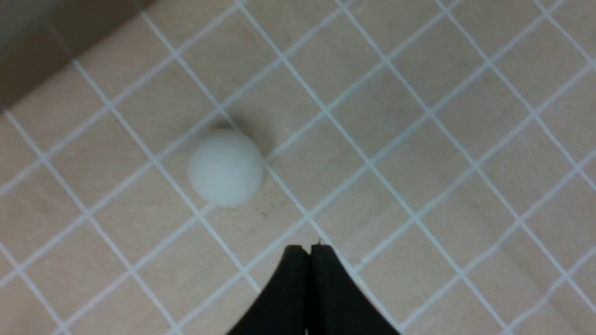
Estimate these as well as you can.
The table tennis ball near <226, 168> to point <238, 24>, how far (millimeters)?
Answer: I'd say 96 millimeters.
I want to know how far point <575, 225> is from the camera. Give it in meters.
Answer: Roughly 0.247 meters from the viewpoint.
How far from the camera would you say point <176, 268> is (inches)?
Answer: Its depth is about 9.2 inches.
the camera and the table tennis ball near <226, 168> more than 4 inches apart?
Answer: Yes
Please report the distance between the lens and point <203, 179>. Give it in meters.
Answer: Estimated at 0.206 meters.
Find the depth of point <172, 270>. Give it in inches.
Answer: About 9.2 inches from the camera.
